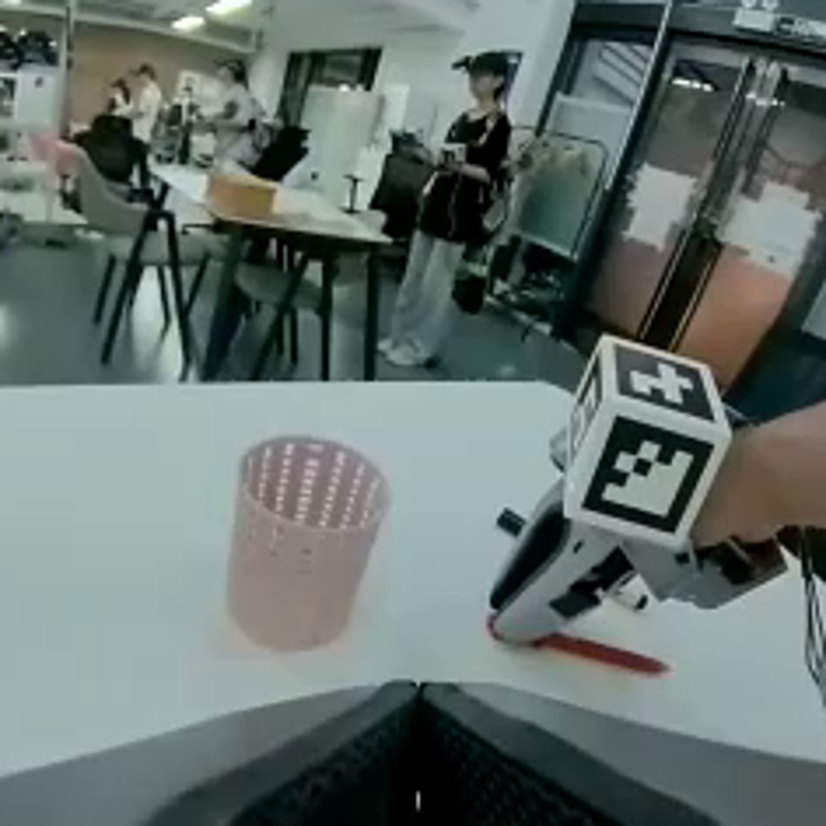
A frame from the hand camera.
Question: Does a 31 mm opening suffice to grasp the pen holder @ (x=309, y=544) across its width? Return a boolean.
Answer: false

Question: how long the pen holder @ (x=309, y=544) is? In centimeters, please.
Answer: approximately 12.3 cm

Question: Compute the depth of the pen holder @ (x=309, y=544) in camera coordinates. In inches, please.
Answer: approximately 9.9 in

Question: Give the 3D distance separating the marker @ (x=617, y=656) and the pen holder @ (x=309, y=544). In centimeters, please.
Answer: approximately 25.0 cm

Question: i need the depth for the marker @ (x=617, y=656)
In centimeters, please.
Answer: approximately 35.4 cm

